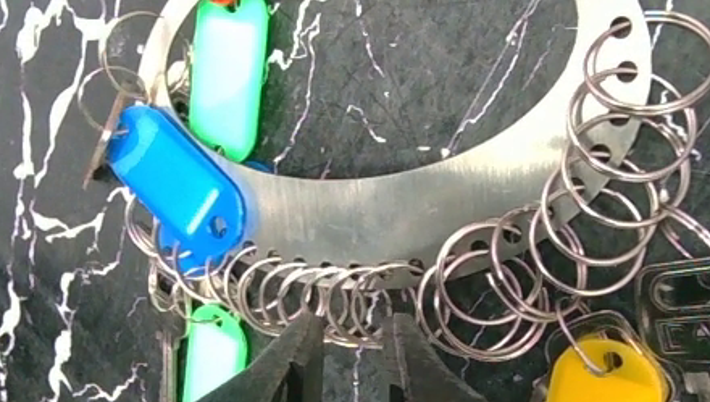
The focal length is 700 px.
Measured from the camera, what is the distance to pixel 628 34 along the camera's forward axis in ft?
0.422

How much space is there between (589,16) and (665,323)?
60 mm

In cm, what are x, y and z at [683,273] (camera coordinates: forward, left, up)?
(12.8, -6.2, -1.4)

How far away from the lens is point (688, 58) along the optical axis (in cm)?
12.6

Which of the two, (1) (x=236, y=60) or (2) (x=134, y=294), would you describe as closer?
(1) (x=236, y=60)

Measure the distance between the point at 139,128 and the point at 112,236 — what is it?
2.34 inches

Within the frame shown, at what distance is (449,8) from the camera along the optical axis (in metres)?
0.153

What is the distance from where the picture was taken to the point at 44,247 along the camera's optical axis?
0.258 meters

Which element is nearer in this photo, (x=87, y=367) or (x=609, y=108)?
(x=609, y=108)

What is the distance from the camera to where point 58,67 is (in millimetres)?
238

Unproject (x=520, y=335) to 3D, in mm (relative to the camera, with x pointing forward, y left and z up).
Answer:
(150, -36, -29)

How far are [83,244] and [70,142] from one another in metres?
0.035

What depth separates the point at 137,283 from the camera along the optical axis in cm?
22.9

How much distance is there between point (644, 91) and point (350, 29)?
0.071 m

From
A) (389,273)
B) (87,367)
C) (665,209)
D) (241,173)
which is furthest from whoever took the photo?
(87,367)

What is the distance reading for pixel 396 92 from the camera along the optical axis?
163 millimetres

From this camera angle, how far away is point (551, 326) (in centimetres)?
14.6

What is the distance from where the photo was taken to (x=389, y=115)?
6.50 inches

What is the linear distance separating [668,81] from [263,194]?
0.099 meters

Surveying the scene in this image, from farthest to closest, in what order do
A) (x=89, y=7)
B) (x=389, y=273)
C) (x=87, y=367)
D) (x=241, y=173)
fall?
(x=87, y=367)
(x=89, y=7)
(x=241, y=173)
(x=389, y=273)

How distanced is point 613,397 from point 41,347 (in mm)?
219

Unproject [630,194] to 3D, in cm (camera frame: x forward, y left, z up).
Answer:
(13.3, -5.3, 0.1)

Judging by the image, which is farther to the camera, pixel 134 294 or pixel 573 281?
pixel 134 294
